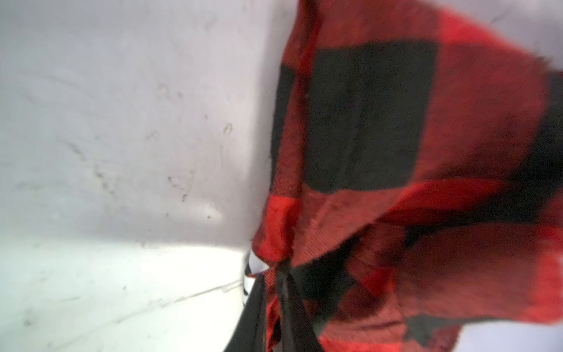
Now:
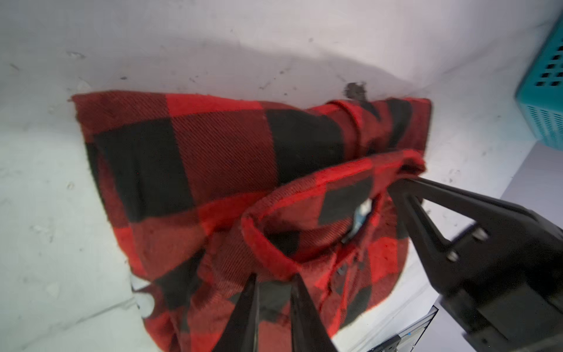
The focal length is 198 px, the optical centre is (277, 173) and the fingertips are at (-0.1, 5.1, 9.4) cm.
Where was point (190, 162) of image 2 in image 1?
[435, 119]
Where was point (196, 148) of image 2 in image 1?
[452, 98]
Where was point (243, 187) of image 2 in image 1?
[470, 170]
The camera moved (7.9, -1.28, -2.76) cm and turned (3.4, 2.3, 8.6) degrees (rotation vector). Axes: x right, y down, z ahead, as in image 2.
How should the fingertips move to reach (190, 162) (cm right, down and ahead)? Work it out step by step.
Same point in image 1: (435, 119)
Lens distortion: small
Corrected for the turn = (435, 119) rotated by (-3.4, -2.3, -8.6) degrees = (411, 112)
Parallax in x = 411 - 190 = 221 px
Pixels from centre = 411 - 277 = 134 px
Depth = (focal length * move right - pixels from centre * move ahead) / parallax = (198 * 7.9 - 134 * (-2.76)) / 221 = (1564.2 - (-369.84)) / 221 = 1934.04 / 221 = 8.8 cm
Right of the camera = (x - centre x) * depth / focal length = (190 - 277) * 8.8 / 198 = -3.9 cm
Down from the camera = (y - centre y) * depth / focal length = (162 - 173) * 8.8 / 198 = -0.5 cm
From the fingertips = (right, down, depth) - fingertips = (-3.9, -0.5, 8.8) - (-0.1, 5.1, 9.4) = (-3.8, -5.6, -0.6) cm
If I closed now, would that point be between the fingertips? no
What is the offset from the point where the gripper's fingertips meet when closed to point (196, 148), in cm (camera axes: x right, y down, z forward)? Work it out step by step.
Same point in image 1: (452, 98)
Lens distortion: small
Corrected for the turn = (452, 98) rotated by (-3.4, -2.3, -8.6) degrees = (423, 90)
Parallax in x = 423 - 196 = 227 px
Pixels from centre = 423 - 277 = 146 px
Depth = (focal length * move right - pixels from centre * move ahead) / parallax = (198 * 7.9 - 146 * (-2.76)) / 227 = (1564.2 - (-402.96)) / 227 = 1967.16 / 227 = 8.7 cm
Right of the camera = (x - centre x) * depth / focal length = (196 - 277) * 8.7 / 198 = -3.6 cm
Down from the camera = (y - centre y) * depth / focal length = (148 - 173) * 8.7 / 198 = -1.1 cm
From the fingertips = (right, down, depth) - fingertips = (-3.6, -1.1, 8.7) - (-0.1, 5.1, 9.4) = (-3.5, -6.2, -0.7) cm
If I closed now, would that point be between the fingertips? no
